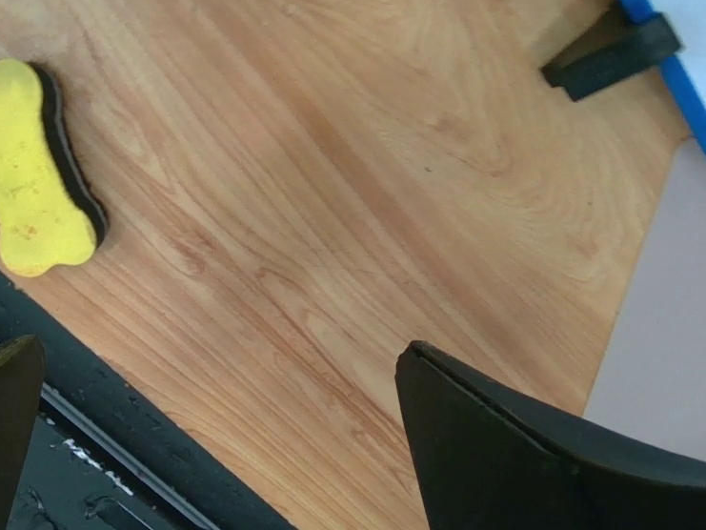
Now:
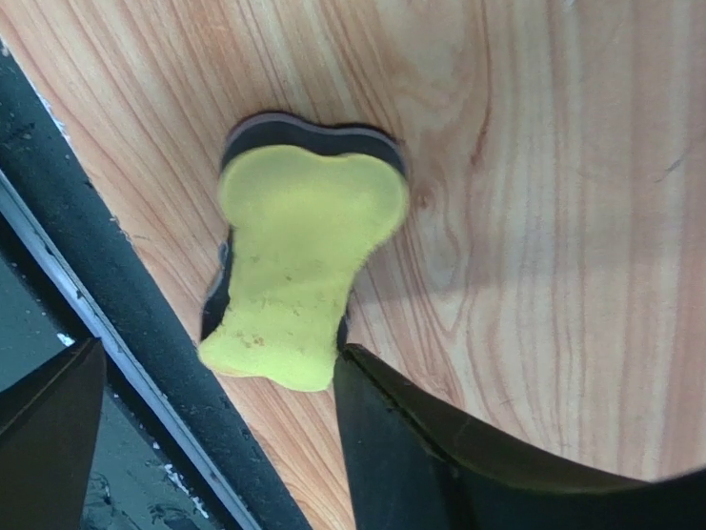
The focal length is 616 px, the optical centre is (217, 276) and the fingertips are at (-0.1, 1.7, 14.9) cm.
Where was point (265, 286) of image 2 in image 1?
[6, 179]
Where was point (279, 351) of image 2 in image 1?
[48, 231]
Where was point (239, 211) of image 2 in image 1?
out of view
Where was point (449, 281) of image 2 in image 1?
[141, 148]
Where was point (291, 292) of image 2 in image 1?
[23, 176]
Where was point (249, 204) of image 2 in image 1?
out of view
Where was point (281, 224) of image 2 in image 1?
out of view
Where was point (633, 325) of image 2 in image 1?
[268, 123]
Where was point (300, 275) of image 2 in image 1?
[20, 160]
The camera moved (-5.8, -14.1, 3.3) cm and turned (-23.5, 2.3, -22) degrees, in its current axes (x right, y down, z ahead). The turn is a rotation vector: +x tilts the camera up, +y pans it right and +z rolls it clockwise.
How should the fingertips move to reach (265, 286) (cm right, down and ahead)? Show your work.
Match in image 1: (6, 179)
Lens distortion: small
Corrected for the turn = (6, 179) rotated by (23.5, -2.3, 22) degrees = (51, -215)
Disparity in y = -215 - 286 = -501 px
Pixels from centre = -215 - 276 = -491 px
Depth = (focal length * move down - pixels from centre * move ahead) / disparity = (616 * (-14.1) - (-491) * 3.3) / (-501) = (-8685.6 - (-1620.3)) / (-501) = -7065.3 / (-501) = 14.1 cm
Right of the camera = (x - centre x) * depth / focal length = (265 - 217) * 14.1 / 616 = 1.1 cm
Down from the camera = (y - centre y) * depth / focal length = (286 - 276) * 14.1 / 616 = 0.2 cm
From the fingertips = (right, down, depth) - fingertips = (1.1, 0.2, 14.1) - (-0.1, 1.7, 14.9) = (1.2, -1.5, -0.8) cm
Between the fingers? maybe
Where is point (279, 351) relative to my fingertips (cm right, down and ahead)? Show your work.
Match in image 1: (48, 231)
Lens distortion: small
Corrected for the turn = (48, 231) rotated by (23.5, -2.3, 22) degrees = (82, -123)
Disparity in y = -123 - 351 = -474 px
Pixels from centre = -123 - 276 = -399 px
Depth = (focal length * move down - pixels from centre * move ahead) / disparity = (616 * (-14.1) - (-399) * 3.3) / (-474) = (-8685.6 - (-1316.7)) / (-474) = -7368.9 / (-474) = 15.5 cm
Right of the camera = (x - centre x) * depth / focal length = (279 - 217) * 15.5 / 616 = 1.6 cm
Down from the camera = (y - centre y) * depth / focal length = (351 - 276) * 15.5 / 616 = 1.9 cm
From the fingertips = (right, down, depth) - fingertips = (1.6, 1.9, 15.5) - (-0.1, 1.7, 14.9) = (1.7, 0.2, 0.6) cm
Between the fingers? yes
